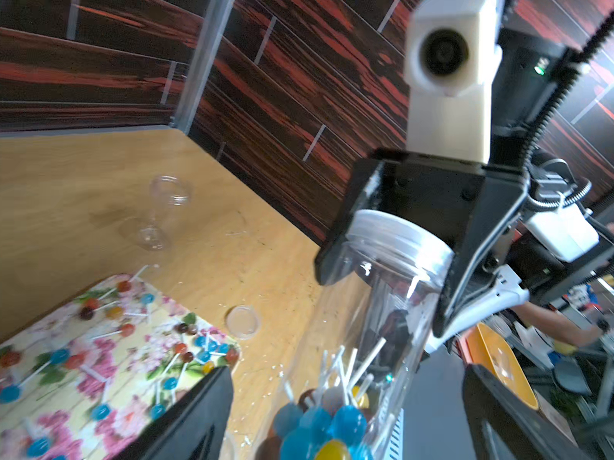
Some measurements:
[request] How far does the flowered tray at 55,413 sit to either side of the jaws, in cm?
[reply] left by 28.9 cm
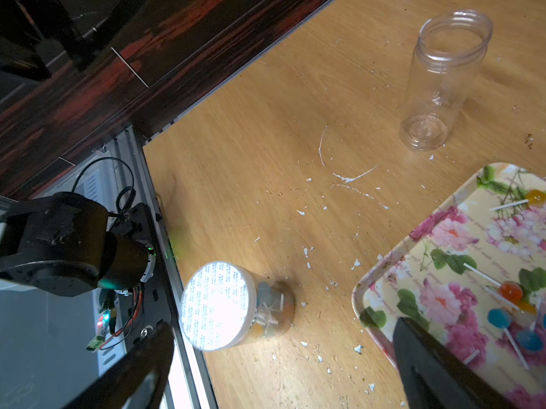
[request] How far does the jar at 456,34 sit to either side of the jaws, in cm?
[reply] right by 15.5 cm
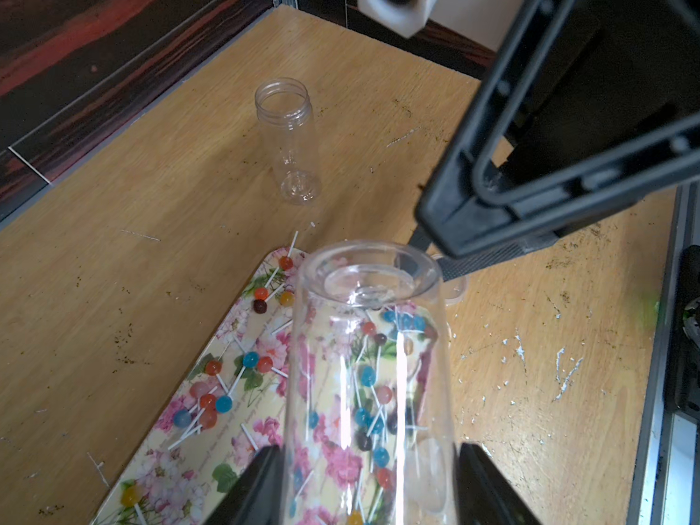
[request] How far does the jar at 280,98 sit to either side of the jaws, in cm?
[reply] left by 8.2 cm
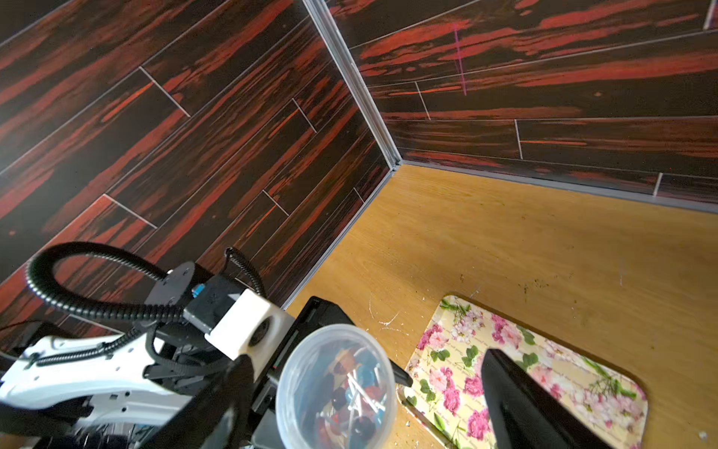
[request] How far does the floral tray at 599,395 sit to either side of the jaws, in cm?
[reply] right by 31.8 cm
